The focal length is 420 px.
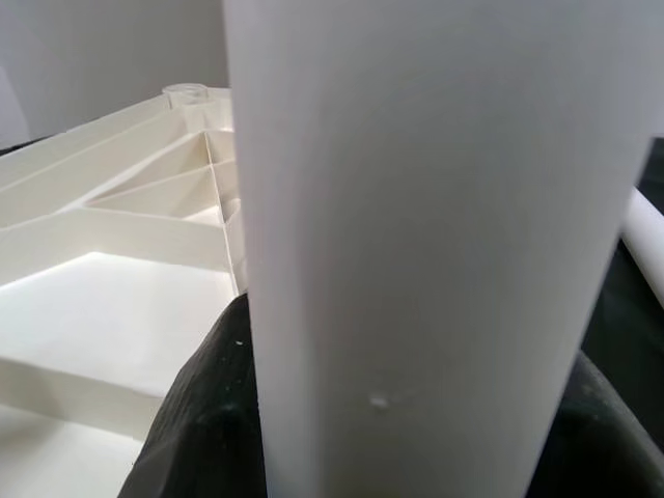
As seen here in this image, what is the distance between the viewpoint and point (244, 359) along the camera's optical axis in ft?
0.205

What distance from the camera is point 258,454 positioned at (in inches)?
2.36

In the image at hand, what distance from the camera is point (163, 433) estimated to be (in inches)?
2.23

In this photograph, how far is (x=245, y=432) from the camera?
58 millimetres

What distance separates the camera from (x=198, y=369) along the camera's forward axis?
0.205 feet

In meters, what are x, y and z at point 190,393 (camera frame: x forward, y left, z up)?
(0.059, 0.020, -0.021)

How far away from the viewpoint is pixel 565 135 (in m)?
0.045

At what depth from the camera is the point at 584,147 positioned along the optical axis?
1.85 inches

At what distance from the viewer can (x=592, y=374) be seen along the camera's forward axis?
0.206 feet

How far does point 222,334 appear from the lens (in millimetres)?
67
